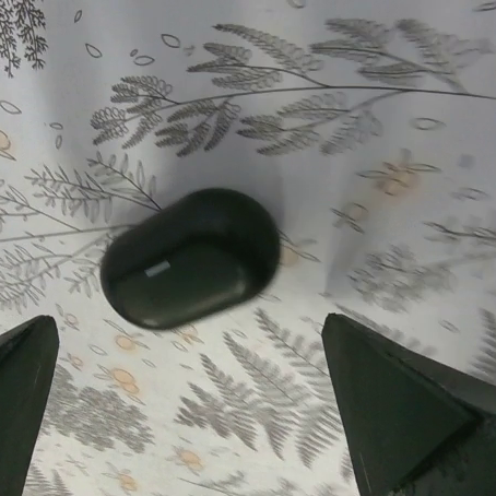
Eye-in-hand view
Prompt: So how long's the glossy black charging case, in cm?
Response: 6.2 centimetres

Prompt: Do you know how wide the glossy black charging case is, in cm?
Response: 3.6 centimetres

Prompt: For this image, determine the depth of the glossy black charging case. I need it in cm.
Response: 14.1 centimetres

